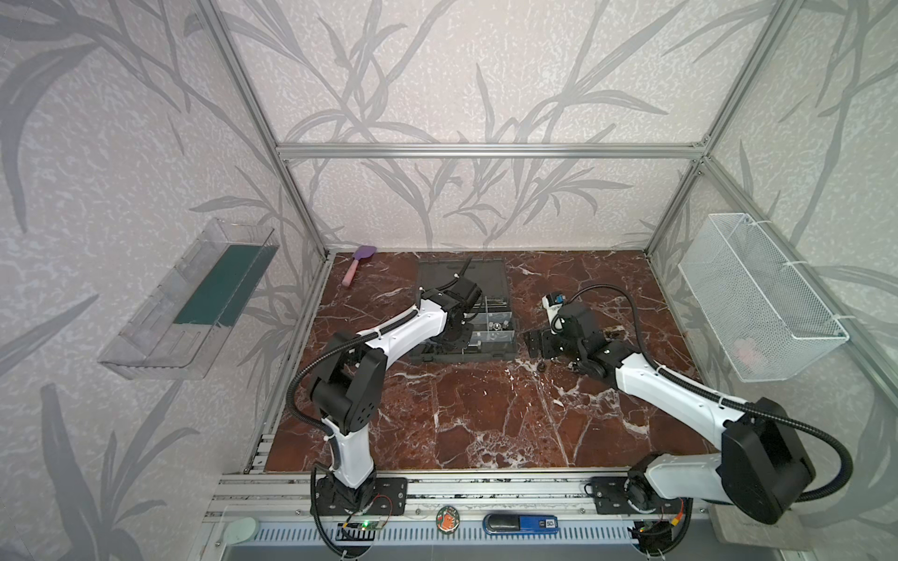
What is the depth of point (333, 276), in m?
1.173
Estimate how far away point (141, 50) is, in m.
0.596
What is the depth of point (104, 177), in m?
0.536
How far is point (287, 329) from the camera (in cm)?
106.1
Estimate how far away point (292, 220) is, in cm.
108.8
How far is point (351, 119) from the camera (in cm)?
91.5
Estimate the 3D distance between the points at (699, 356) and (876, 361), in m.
0.478
